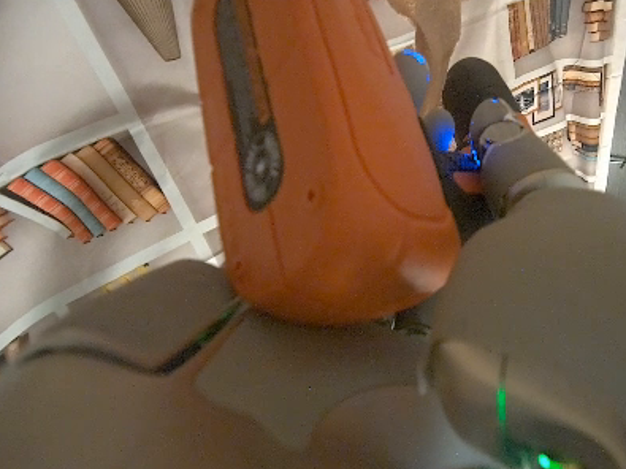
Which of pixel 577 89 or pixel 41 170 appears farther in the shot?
pixel 577 89

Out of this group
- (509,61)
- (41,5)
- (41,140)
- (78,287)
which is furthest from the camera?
(509,61)

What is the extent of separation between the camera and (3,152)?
49.2cm

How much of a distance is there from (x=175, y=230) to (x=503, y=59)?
707mm

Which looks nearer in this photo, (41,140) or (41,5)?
(41,5)

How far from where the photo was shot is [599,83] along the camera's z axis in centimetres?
78.1

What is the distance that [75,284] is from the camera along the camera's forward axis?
0.558 meters

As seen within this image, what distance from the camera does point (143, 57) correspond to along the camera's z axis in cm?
51.2

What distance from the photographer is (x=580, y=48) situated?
2.507 ft

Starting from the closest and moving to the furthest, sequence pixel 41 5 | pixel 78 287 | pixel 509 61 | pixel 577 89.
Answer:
pixel 41 5 → pixel 78 287 → pixel 509 61 → pixel 577 89

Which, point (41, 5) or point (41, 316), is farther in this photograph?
point (41, 316)

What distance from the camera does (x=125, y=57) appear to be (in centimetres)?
50.7

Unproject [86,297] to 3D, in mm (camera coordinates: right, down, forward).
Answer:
(-294, 78, 561)

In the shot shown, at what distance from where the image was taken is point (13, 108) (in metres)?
0.482

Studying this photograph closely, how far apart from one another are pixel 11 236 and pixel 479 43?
796mm

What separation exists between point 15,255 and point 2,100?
0.175 metres

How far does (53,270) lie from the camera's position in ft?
1.820

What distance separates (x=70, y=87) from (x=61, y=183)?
0.110 meters

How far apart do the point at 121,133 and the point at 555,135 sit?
92.9cm

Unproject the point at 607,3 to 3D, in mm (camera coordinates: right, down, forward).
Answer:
(713, -524, 722)

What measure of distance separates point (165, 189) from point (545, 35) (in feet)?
2.772

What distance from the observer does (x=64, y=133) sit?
1.675 ft

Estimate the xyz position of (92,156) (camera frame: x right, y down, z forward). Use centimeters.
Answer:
(-26.8, -9.2, 52.5)
